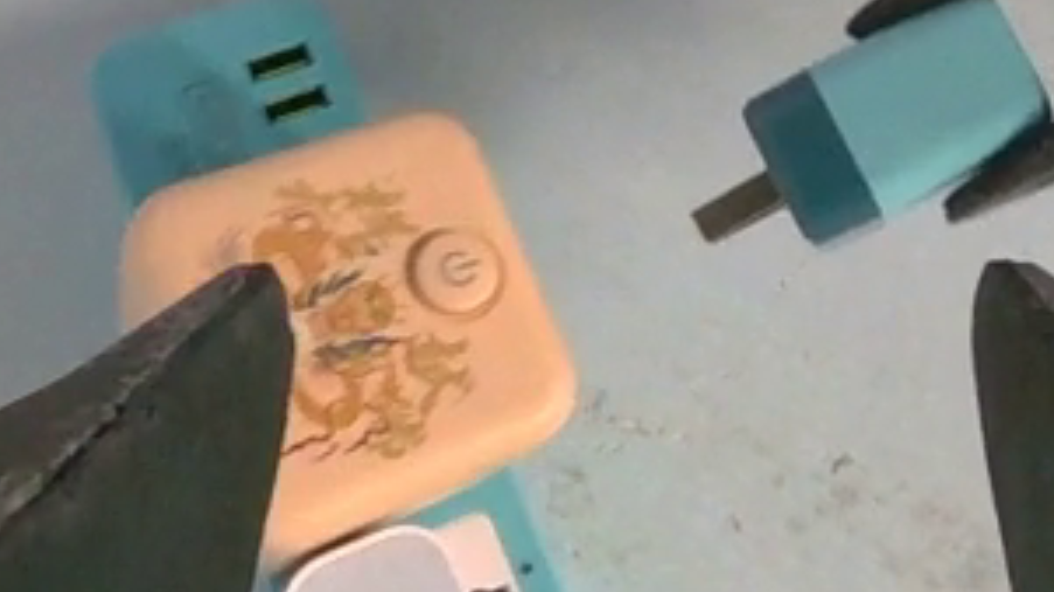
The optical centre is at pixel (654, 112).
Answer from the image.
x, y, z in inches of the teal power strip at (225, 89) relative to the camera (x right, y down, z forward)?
[-3.3, -0.2, 11.6]

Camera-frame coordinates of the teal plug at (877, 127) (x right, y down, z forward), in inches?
[1.4, 0.1, 9.3]

